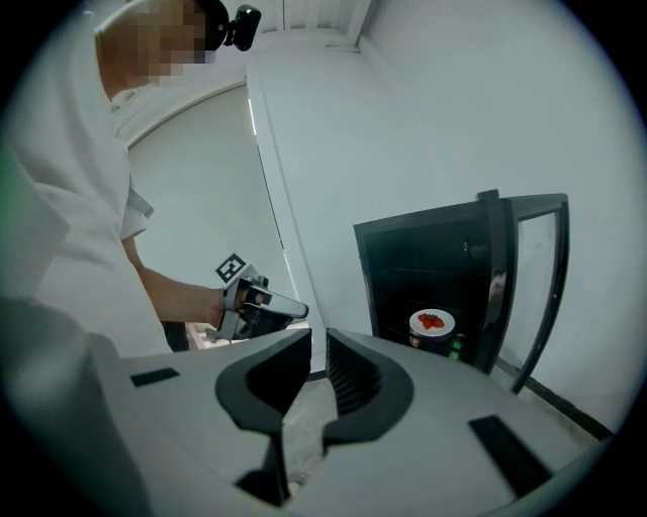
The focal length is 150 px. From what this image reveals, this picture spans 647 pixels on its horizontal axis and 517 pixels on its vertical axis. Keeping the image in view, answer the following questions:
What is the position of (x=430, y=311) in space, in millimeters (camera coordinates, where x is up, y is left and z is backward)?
(-202, -392, -478)

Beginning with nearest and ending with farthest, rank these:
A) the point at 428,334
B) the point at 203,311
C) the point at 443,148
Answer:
the point at 203,311, the point at 428,334, the point at 443,148

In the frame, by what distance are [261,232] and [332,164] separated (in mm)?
637

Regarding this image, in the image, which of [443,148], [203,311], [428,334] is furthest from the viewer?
[443,148]

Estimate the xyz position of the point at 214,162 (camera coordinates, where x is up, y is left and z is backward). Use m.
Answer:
(0.710, 0.812, -0.893)

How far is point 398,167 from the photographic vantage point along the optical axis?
2.718 ft

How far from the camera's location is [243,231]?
991mm

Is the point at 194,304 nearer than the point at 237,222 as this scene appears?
Yes

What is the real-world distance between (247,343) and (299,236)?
0.803m

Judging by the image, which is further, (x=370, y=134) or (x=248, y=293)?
(x=370, y=134)

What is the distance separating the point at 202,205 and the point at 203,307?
107.6cm

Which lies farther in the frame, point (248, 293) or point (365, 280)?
point (365, 280)

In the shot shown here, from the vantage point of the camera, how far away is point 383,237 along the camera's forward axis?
0.482m

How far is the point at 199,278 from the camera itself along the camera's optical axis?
3.289ft

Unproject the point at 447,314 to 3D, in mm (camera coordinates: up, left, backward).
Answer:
(-201, -431, -428)

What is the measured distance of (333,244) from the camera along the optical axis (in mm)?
879

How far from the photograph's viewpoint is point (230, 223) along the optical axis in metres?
0.975

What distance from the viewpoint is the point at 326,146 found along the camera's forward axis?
0.792 meters

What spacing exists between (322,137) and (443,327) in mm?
1098

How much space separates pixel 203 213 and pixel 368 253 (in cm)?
117.1

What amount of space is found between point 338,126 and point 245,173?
2.281 ft

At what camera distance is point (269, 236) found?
101.1cm

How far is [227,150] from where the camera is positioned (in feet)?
2.924
